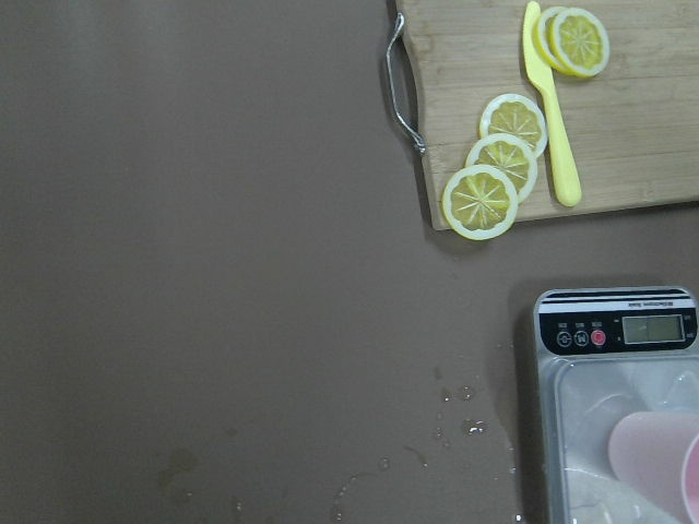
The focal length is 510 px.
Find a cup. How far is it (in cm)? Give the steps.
Position in the image: (653, 444)
Edge pixels: (653, 412), (653, 502)
Apparent size = 502 - 412 = 90 px
Real size ≈ 6.2 cm
Depth = focal length × real size / apparent size = 510 × 6.2 / 90 = 35.1 cm
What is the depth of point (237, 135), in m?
0.386
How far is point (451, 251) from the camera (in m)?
0.406
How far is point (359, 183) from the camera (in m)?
0.398
